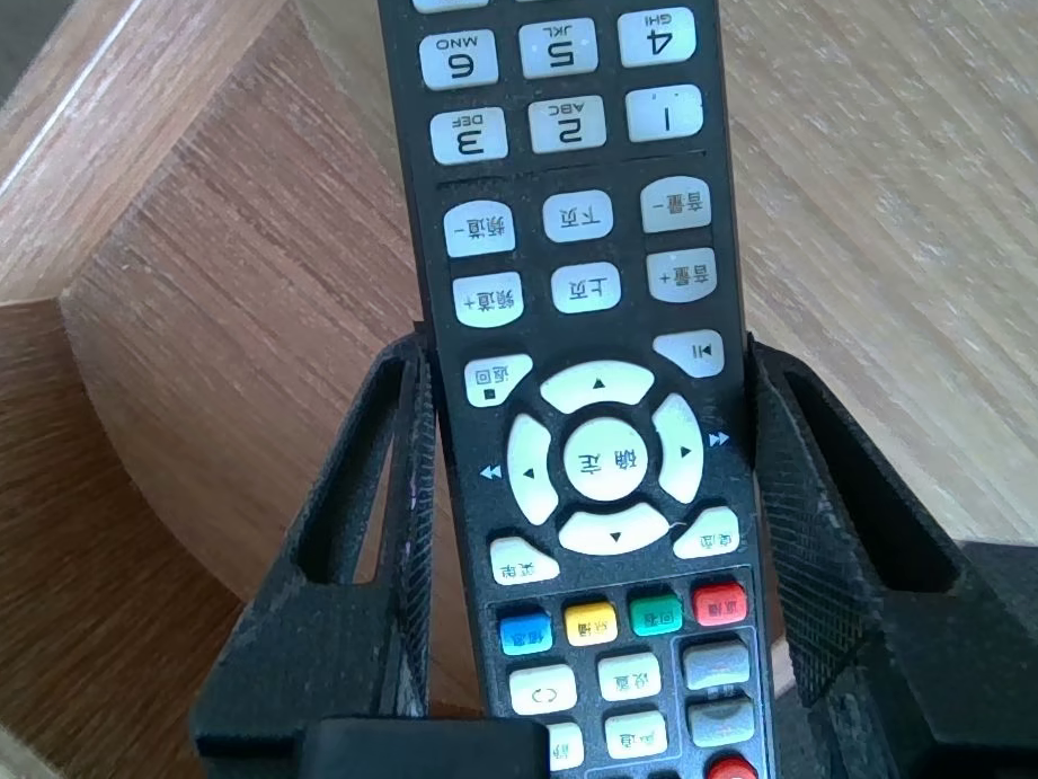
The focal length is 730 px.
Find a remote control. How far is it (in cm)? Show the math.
Location: (556, 64)
Edges: (437, 384), (743, 358)
Size in pixels = sqrt((743 - 437)**2 + (384 - 358)**2) = 307 px
Real size ~ 4.6 cm
Depth = focal length * real size / size in pixels = 730 * 4.6 / 307 = 10.9 cm
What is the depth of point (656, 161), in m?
0.105
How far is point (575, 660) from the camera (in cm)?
11.4
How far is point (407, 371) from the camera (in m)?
0.105
